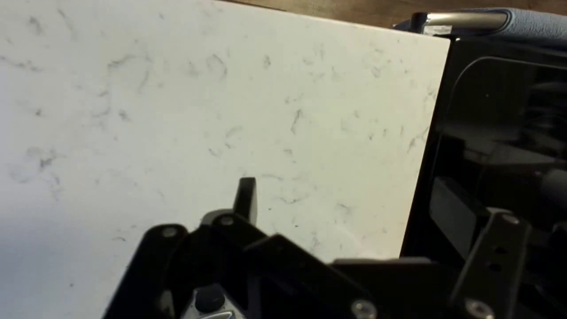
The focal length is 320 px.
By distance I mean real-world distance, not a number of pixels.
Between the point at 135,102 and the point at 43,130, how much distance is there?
0.242 feet

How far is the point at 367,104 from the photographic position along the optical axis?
14.68 inches

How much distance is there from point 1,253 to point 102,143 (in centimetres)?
12.8

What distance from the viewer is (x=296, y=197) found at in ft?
1.227

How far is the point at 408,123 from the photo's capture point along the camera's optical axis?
0.402 m

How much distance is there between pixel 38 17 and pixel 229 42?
0.145 metres

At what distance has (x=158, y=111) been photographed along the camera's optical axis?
11.57 inches

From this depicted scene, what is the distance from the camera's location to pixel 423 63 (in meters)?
0.385

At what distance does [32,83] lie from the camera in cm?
25.4

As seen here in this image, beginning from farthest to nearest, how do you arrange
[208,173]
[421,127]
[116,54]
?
[421,127]
[208,173]
[116,54]

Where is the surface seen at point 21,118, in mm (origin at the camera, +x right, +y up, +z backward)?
(-209, 33, -259)

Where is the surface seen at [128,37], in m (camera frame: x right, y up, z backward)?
(-0.130, 0.102, -0.269)

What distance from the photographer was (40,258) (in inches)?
11.57

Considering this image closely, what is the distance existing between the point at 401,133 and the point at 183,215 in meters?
0.274

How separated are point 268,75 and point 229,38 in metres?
0.050

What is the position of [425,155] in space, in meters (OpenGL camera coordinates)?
(0.185, 0.007, -0.431)

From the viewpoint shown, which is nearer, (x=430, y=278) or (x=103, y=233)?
(x=430, y=278)

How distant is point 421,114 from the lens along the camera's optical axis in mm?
406

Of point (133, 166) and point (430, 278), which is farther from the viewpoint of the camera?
point (133, 166)

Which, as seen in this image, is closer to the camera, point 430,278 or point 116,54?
point 430,278

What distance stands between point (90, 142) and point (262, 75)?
0.542 feet

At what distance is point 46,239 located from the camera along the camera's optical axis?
291mm

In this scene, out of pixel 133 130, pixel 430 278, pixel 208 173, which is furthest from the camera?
pixel 208 173
